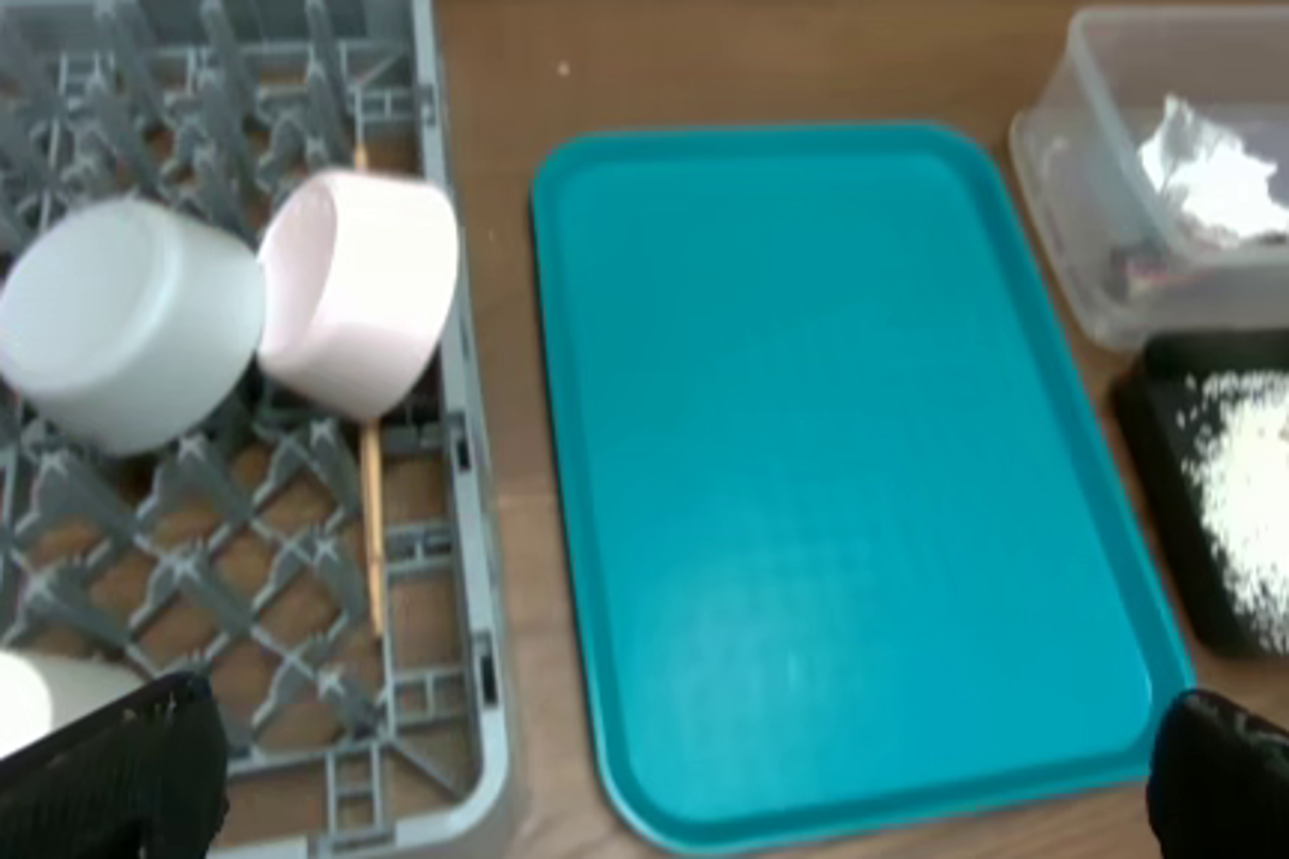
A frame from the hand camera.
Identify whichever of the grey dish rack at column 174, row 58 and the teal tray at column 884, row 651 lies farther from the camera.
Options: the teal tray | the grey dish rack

the grey dish rack

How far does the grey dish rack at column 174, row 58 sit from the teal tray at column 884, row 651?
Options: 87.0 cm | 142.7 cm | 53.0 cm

53.0 cm

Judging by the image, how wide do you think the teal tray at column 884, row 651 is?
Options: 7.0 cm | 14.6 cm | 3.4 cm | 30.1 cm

30.1 cm

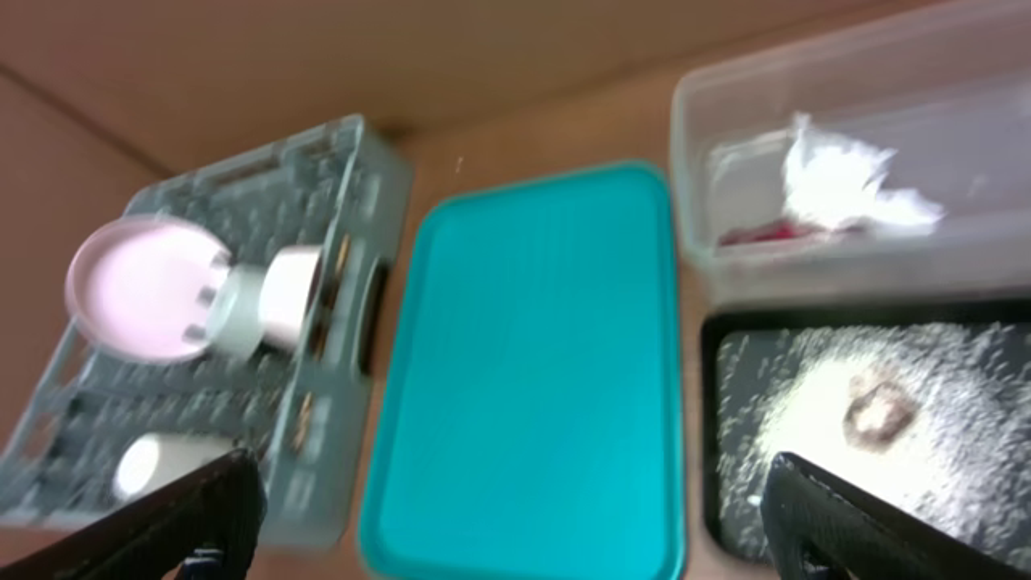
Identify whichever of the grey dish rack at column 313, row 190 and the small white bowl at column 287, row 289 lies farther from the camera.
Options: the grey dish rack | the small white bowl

the grey dish rack

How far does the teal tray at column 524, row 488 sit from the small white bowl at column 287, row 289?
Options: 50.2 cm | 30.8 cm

30.8 cm

